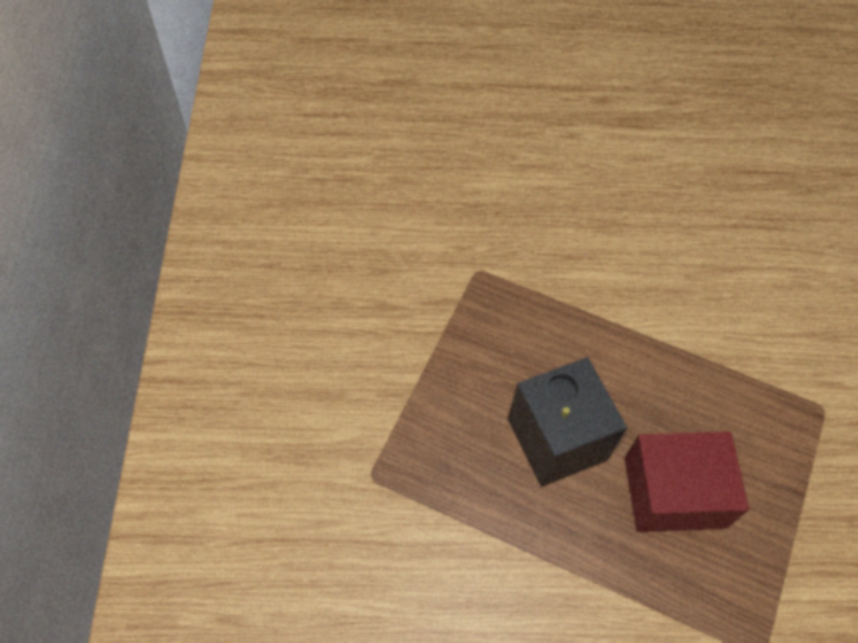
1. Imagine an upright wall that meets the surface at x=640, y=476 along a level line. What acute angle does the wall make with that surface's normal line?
89 degrees
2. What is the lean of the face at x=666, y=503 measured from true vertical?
90 degrees
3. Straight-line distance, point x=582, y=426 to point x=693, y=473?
0.10 m
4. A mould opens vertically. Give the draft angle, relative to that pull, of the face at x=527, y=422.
0 degrees
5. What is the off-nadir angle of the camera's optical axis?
30 degrees
